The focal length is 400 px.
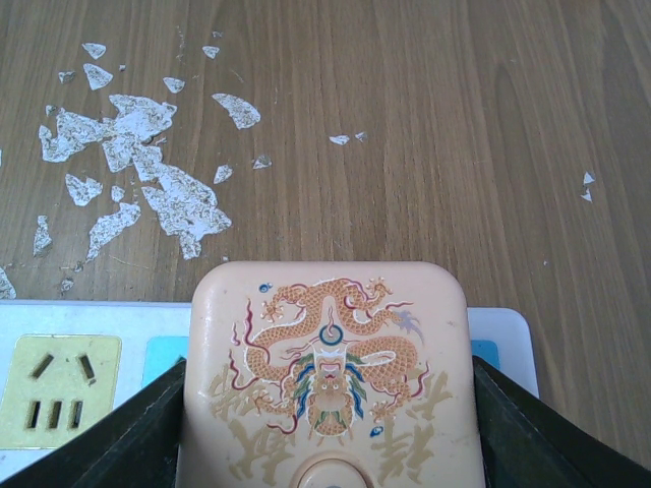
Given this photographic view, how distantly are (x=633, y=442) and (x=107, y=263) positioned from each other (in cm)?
22.7

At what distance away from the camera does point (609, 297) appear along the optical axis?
0.578 feet

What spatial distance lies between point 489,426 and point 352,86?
175mm

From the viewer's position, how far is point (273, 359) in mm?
74

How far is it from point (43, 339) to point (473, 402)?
5.17 inches

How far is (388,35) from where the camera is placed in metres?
0.22

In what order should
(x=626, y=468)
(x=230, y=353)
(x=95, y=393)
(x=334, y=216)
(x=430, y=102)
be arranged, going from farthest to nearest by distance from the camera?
(x=430, y=102) > (x=334, y=216) > (x=95, y=393) > (x=230, y=353) > (x=626, y=468)

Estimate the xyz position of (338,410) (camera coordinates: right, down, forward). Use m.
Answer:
(0.002, 0.030, 0.071)

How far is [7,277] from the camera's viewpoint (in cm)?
16.3

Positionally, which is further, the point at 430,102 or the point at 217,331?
the point at 430,102

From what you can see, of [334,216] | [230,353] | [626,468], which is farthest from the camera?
[334,216]

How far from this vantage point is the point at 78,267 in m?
0.17

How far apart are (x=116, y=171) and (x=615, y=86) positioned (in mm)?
261

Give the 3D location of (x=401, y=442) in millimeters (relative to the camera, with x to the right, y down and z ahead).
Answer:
(13, 35, 71)

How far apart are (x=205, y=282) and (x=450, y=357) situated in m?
0.05

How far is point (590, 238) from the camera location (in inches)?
7.28

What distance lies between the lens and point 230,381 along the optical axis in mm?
73

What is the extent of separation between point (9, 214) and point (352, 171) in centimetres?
15.3

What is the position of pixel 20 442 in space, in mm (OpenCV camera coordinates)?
(-92, 59, 119)

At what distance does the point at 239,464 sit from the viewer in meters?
0.07

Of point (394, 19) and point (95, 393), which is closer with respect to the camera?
point (95, 393)

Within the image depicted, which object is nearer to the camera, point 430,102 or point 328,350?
point 328,350

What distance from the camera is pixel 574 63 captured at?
21.8 cm
